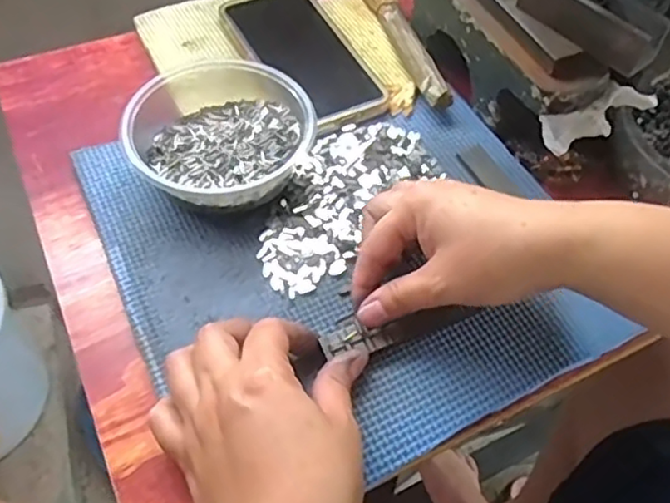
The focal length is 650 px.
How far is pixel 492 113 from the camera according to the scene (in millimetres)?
462

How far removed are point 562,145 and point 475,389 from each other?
0.606 ft

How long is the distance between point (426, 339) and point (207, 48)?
11.55 inches

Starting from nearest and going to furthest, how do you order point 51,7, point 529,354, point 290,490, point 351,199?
point 290,490 < point 529,354 < point 351,199 < point 51,7

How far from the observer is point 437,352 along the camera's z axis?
0.368 metres

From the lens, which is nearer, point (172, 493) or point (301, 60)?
point (172, 493)

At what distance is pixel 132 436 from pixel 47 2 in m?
0.513

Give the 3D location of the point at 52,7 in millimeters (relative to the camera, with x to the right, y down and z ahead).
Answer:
(-290, -251, 675)

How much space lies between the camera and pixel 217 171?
40.7 cm

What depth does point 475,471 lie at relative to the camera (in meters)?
0.906

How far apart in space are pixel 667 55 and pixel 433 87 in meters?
0.221

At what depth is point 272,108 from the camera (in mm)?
434

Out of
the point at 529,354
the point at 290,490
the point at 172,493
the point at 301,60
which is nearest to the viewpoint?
the point at 290,490

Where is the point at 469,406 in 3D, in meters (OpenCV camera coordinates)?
(0.073, 0.084, 0.355)

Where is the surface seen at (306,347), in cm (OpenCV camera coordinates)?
(-1.5, 5.0, 34.7)

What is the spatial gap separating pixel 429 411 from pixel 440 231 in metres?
0.099

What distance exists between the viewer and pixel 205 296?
384 mm

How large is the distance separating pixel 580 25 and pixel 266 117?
207mm

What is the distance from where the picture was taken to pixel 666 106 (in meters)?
0.450

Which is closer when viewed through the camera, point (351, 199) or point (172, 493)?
point (172, 493)

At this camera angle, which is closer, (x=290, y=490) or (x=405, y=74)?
(x=290, y=490)

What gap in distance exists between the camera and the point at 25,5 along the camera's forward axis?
666 millimetres

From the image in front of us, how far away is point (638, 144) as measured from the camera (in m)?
0.417
